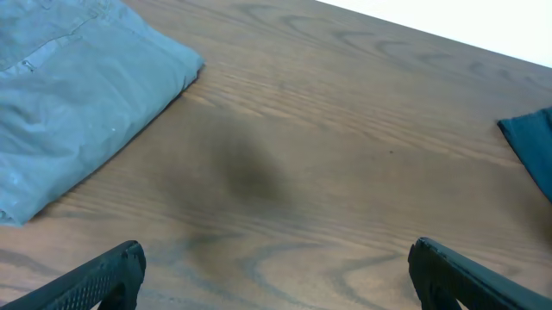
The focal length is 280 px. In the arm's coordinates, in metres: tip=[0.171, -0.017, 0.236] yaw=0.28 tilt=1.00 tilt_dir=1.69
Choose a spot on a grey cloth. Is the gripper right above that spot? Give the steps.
Grey cloth: pixel (95, 71)
Spot straight below the gripper: (219, 295)
Offset right in the image ≈ -0.183 m
Offset up in the image ≈ 0.239 m
Image right, in the arm's axes = (cos(yaw), sin(yaw)) = (cos(0.28), sin(0.28)) = (0.961, 0.276)
Image up, in the arm's axes = (-sin(yaw), cos(yaw)) = (-0.276, 0.961)
Move = offset right × image right + offset up × image up = -0.183 × (0.961, 0.276) + 0.239 × (-0.276, 0.961) = (-0.242, 0.179) m
New position = tip + move = (0.171, -0.017) + (-0.242, 0.179) = (-0.071, 0.162) m
Length of the move = √((-0.242)² + 0.179²) = 0.301 m
Lined up (within 0.02 m)? 0.301 ≥ 0.02, so no
